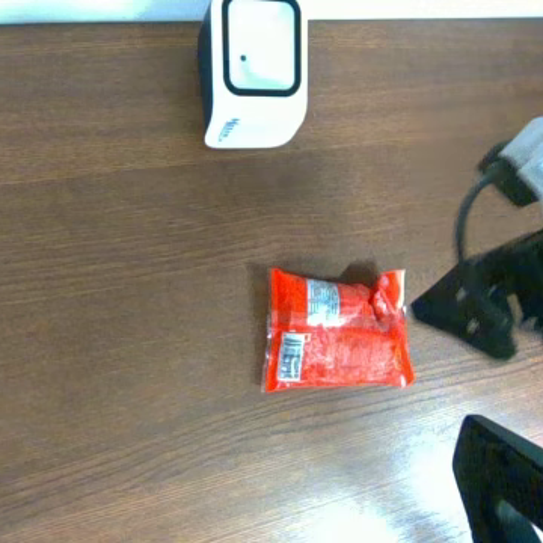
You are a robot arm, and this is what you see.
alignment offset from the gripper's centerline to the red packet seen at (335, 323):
10.5 centimetres to the right / 16.6 centimetres down.
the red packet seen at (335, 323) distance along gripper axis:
31.1 centimetres.
